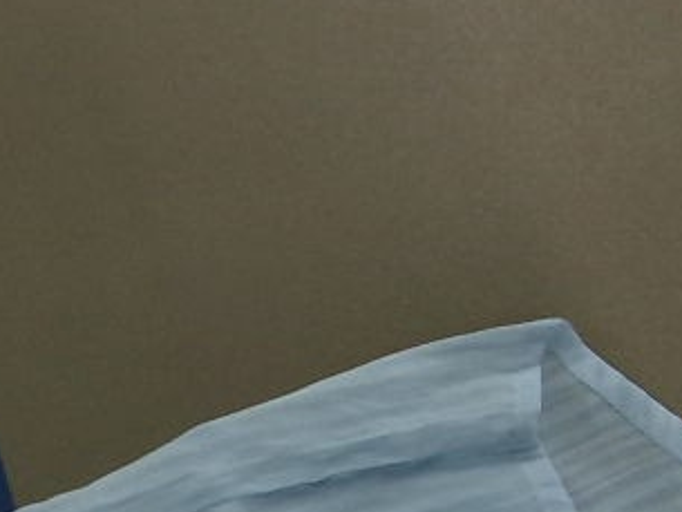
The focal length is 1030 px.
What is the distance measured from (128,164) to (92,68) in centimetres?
2.9

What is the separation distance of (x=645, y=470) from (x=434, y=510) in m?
0.05

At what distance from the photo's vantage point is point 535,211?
252 millimetres

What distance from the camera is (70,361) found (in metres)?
0.25

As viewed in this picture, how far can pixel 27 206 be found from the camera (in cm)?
26.6

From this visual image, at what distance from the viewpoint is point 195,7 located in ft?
0.90

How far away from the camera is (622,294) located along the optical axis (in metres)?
0.24

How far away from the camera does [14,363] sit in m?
0.26

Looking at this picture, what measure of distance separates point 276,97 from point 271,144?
13mm

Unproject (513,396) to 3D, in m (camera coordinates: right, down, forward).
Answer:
(0.039, 0.032, 0.239)

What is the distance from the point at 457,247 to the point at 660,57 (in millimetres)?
65

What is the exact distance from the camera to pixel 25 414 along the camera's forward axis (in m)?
0.25

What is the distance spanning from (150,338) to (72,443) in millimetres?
33

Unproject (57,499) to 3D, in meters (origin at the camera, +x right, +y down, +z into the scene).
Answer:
(-0.069, 0.060, 0.244)

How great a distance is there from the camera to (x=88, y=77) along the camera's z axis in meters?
0.27

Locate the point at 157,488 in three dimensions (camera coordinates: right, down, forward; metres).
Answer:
(-0.044, 0.056, 0.241)

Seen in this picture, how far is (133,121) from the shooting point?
0.27 meters

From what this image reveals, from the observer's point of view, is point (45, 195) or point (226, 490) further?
point (45, 195)

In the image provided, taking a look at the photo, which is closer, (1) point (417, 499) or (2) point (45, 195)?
(1) point (417, 499)

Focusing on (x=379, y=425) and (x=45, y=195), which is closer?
(x=379, y=425)

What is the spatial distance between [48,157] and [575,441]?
0.491 feet
